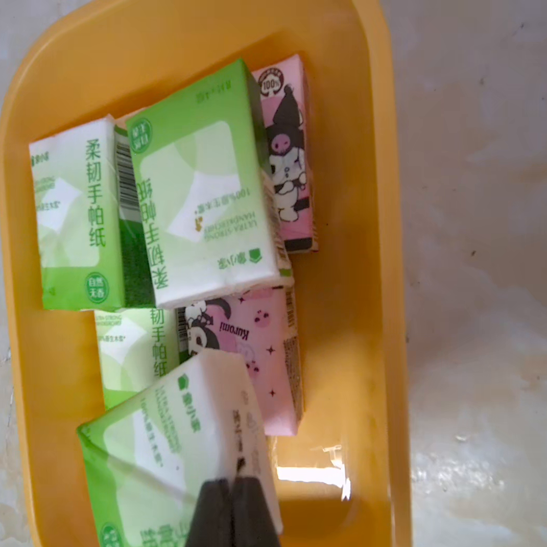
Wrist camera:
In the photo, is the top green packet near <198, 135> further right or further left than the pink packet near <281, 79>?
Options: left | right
left
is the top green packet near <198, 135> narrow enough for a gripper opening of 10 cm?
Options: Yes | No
Yes
